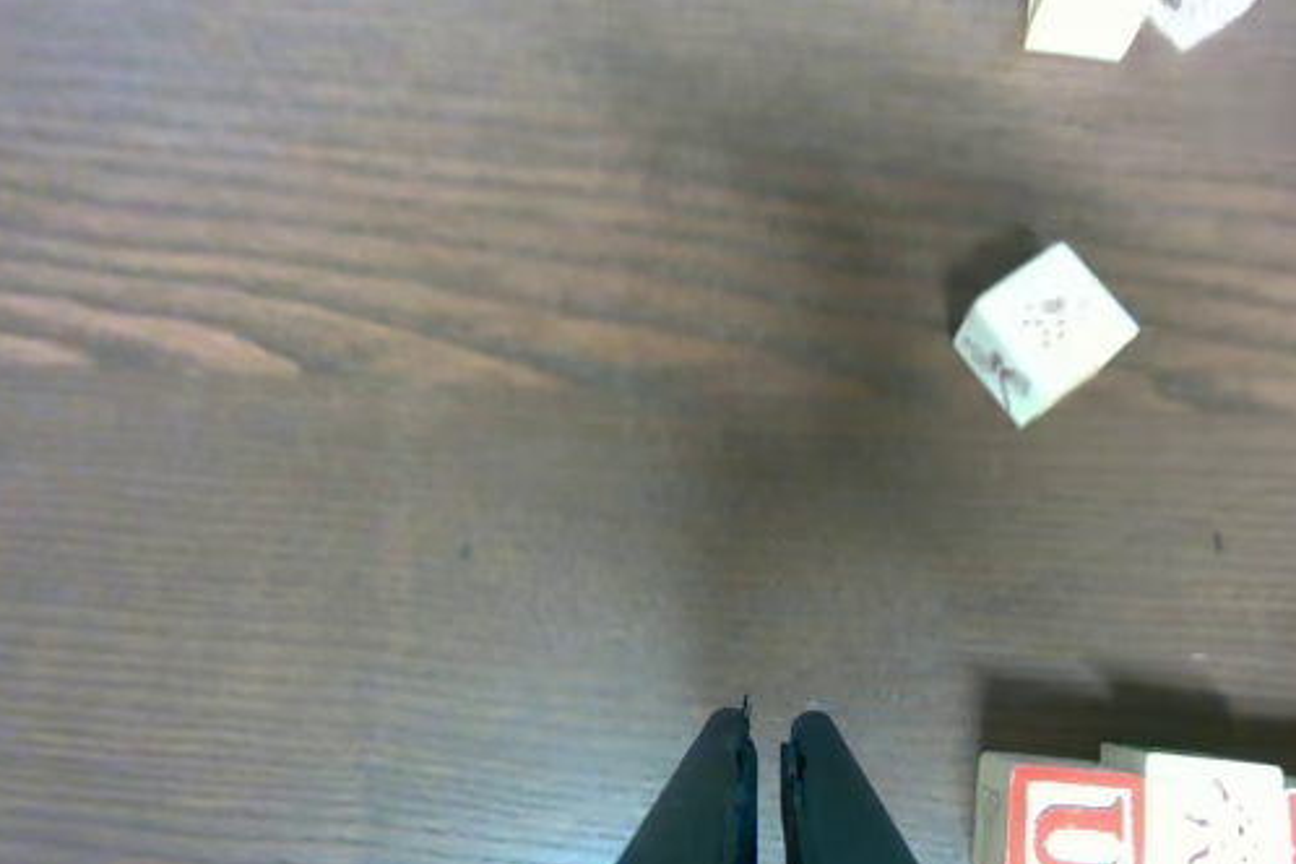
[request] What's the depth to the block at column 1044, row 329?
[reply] 209 millimetres.
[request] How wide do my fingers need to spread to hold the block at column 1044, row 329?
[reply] 38 millimetres.
